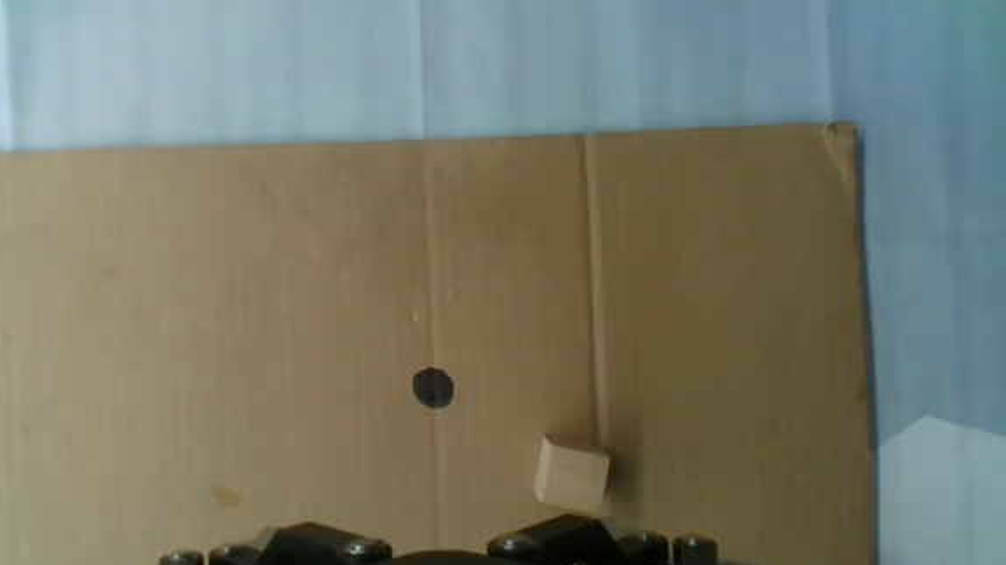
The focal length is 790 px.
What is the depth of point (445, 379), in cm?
41.6
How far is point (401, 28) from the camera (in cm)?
42.3
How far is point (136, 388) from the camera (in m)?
0.412
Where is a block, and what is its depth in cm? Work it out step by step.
Location: (574, 464)
Edge pixels: (537, 469), (606, 481)
Apparent span = sqrt((606 - 537)^2 + (481 - 469)^2) = 70 px
True span ≈ 3.5 cm
Depth = focal length * true span / apparent span = 790 * 3.5 / 70 = 39.5 cm
